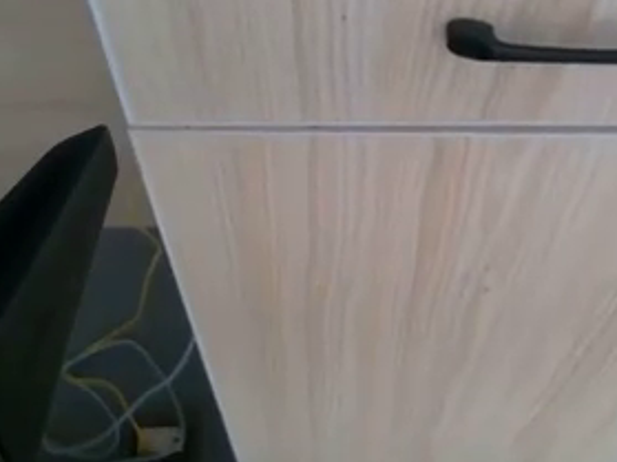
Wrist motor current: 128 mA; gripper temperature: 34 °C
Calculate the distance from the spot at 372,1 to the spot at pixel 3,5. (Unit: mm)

811

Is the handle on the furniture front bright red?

No, the handle is black.

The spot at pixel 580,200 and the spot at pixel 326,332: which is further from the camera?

spot at pixel 326,332

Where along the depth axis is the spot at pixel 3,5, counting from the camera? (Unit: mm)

946

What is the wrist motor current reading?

The wrist motor current is 128 mA.

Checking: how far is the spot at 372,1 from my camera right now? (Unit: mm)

286

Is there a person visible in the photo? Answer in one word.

No

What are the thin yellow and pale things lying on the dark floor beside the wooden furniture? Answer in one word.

Cables

